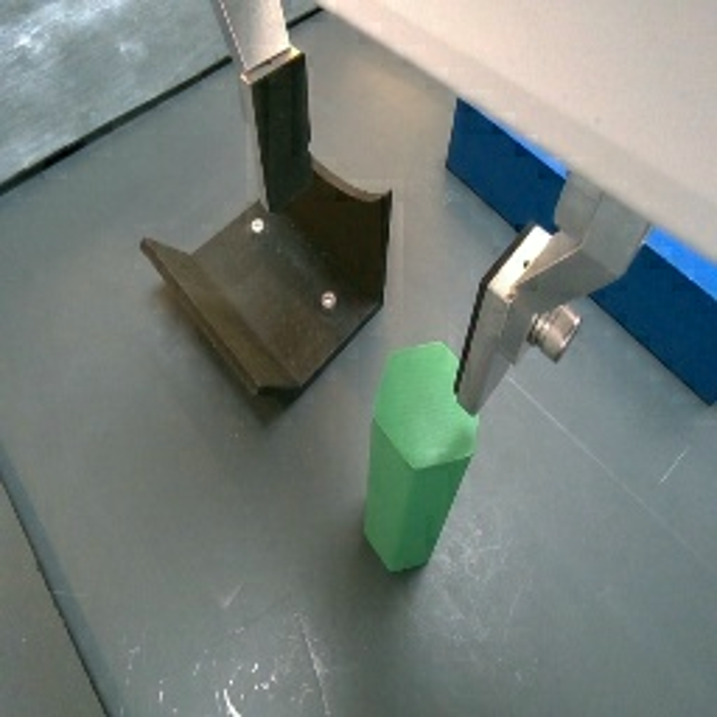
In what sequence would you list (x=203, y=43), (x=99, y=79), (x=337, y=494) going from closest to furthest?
(x=337, y=494), (x=99, y=79), (x=203, y=43)

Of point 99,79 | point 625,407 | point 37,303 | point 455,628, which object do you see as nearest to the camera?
point 455,628

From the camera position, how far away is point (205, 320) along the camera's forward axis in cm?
25.2

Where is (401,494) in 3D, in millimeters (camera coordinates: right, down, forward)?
(20, 39, 167)

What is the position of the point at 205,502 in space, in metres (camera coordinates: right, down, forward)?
(-0.081, 0.061, 0.244)

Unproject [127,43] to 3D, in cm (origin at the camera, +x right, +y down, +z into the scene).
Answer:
(-20.1, -21.3, 38.9)

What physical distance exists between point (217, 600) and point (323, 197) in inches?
7.47

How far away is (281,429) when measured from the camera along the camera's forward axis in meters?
0.26

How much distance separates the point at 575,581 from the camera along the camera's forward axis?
0.23 m

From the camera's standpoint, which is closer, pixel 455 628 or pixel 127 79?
pixel 455 628

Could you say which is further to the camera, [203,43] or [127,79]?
[203,43]

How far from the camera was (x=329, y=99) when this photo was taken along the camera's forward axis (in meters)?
0.41

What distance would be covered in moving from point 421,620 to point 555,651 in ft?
0.22

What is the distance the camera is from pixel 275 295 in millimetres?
299

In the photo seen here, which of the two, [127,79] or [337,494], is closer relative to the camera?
[337,494]

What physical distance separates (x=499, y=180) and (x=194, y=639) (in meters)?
0.30

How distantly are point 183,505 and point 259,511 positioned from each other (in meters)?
0.04

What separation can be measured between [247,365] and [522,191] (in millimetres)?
219

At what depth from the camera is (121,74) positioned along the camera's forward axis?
0.39 m

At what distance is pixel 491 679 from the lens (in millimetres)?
208

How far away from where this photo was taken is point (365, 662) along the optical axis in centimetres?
21.0

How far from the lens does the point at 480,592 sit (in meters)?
0.22

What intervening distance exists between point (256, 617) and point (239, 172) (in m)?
0.26
